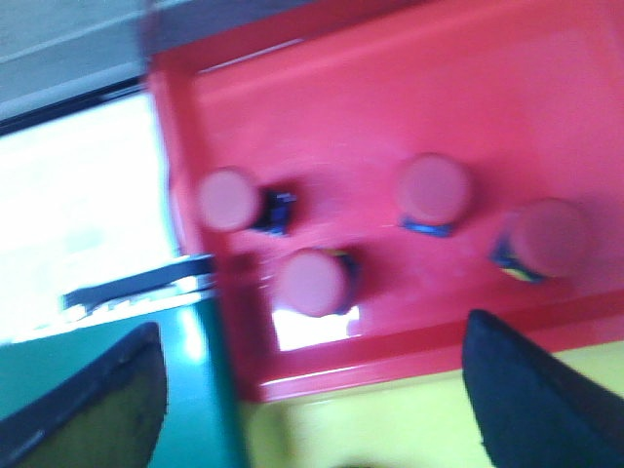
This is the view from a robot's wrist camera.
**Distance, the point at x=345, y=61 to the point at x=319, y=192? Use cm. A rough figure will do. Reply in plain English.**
Roughly 9 cm in a straight line.

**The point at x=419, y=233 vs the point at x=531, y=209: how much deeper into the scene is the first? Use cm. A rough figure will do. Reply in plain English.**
It's 8 cm farther away.

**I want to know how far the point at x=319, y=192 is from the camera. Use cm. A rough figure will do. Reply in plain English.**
About 34 cm from the camera.

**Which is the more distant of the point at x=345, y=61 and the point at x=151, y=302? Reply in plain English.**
I'd go with the point at x=345, y=61.

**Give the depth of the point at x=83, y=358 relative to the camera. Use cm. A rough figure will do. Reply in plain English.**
About 28 cm.

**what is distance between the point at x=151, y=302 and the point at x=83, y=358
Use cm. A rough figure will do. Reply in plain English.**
They're about 5 cm apart.

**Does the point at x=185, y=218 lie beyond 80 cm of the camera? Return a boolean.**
False

